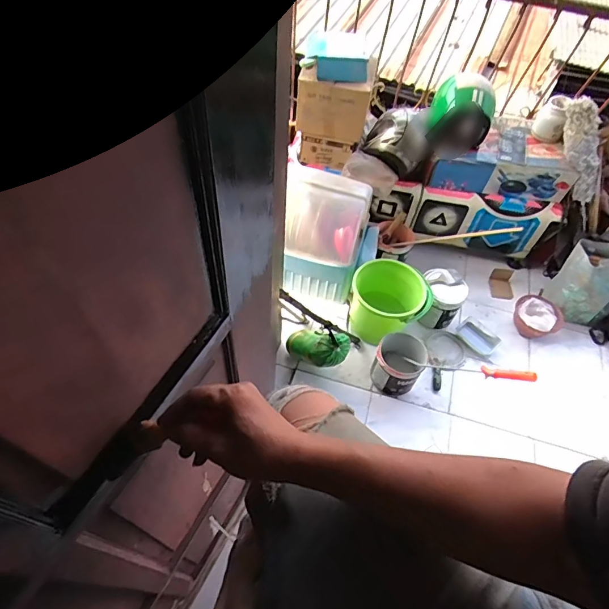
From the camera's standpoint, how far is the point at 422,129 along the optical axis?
1.897m

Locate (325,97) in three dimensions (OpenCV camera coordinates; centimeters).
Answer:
(8.4, -81.9, 173.3)

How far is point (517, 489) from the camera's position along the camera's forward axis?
308mm

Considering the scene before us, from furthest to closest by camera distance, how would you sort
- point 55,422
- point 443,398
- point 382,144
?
point 382,144 → point 443,398 → point 55,422

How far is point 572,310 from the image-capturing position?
180.9cm

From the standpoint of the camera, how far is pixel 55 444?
0.335 metres

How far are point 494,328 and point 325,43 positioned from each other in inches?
52.38

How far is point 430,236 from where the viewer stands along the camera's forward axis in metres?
1.939

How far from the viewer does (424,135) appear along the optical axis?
6.219ft

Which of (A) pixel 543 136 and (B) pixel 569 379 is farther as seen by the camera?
(A) pixel 543 136

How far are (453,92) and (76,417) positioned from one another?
185.3cm

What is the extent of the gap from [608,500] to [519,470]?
79mm

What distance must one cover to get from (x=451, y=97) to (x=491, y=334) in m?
0.966

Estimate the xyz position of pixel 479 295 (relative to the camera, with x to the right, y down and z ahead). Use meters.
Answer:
(0.758, -0.038, 1.894)

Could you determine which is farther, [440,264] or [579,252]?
[440,264]

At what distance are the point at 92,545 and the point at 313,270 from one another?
1368 mm

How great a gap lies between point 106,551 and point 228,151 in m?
1.965

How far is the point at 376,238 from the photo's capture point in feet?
6.096

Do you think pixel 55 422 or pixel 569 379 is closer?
pixel 55 422

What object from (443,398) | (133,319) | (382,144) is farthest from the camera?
(382,144)

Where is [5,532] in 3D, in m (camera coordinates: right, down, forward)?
(-0.222, 0.169, 0.324)

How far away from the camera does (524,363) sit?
1.733m

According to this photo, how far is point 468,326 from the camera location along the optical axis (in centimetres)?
180.1
